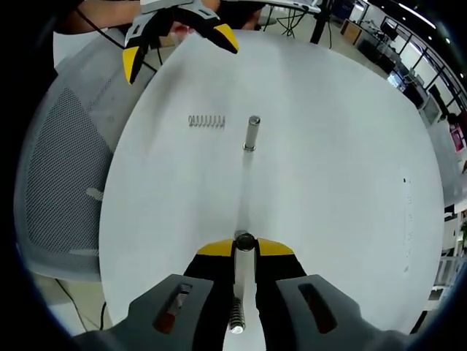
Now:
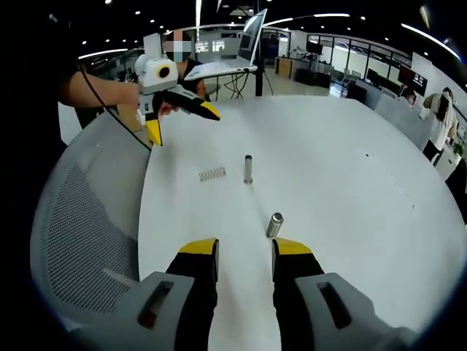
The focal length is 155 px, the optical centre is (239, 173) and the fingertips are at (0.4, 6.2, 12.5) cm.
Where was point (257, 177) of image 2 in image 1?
[261, 145]
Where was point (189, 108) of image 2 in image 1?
[201, 31]
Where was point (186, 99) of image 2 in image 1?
[199, 19]
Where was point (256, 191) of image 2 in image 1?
[254, 166]
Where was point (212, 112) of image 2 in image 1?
[229, 40]
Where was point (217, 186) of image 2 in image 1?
[209, 138]
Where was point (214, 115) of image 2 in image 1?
[231, 44]
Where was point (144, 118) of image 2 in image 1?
[126, 43]
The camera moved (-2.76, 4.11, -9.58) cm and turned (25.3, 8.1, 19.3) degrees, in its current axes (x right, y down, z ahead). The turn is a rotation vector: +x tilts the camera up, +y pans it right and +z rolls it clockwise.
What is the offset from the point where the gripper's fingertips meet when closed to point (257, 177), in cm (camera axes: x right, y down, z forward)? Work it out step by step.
Match in image 1: (261, 145)
Lens distortion: small
Corrected for the turn = (261, 145) rotated by (-25.3, -8.1, -19.3) degrees = (240, 211)
Disparity in y = 211 - 177 = 34 px
Pixels from centre = 211 - 173 = 38 px
Depth = (focal length × move down - pixels from centre × move ahead) / disparity = (155 × 4.11 - 38 × (-9.58)) / 34 = (637.05 - (-364.04)) / 34 = 1001.09 / 34 = 29.4 cm
Right of the camera = (x - centre x) × depth / focal length = (257 - 239) × 29.4 / 155 = 3.4 cm
Down from the camera = (y - centre y) × depth / focal length = (177 - 173) × 29.4 / 155 = 0.8 cm
Offset = (right, down, depth) - fingertips = (3.4, 0.8, 29.4) - (0.4, 6.2, 12.5) = (3.0, -5.4, 16.9) cm
Between the fingers? no
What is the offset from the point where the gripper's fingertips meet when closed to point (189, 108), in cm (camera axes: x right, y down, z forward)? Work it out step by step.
Match in image 1: (201, 31)
Lens distortion: too large to triangulate
Depth by eye ≈ 27.4 cm
Right of the camera ≈ -9.9 cm
Down from the camera ≈ -12.6 cm
Offset = (right, down, depth) - fingertips = (-9.9, -12.6, 27.4) - (0.4, 6.2, 12.5) = (-10.3, -18.8, 14.9) cm
Between the fingers? no
